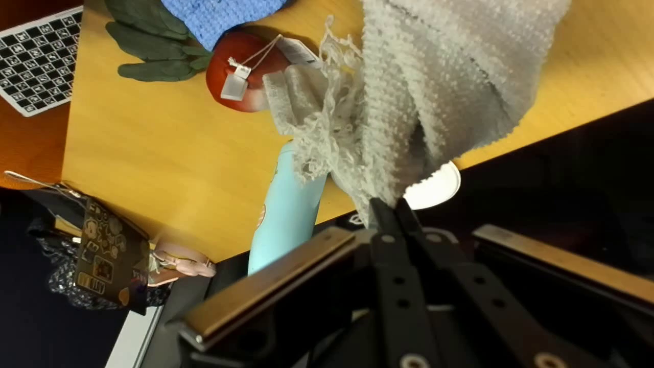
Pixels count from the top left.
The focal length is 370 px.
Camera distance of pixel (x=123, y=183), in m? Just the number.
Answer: 0.773
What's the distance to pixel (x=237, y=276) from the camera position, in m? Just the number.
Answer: 1.146
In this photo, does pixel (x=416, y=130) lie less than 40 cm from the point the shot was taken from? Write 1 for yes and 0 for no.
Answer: 1
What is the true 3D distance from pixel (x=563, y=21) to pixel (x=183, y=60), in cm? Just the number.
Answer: 34.3
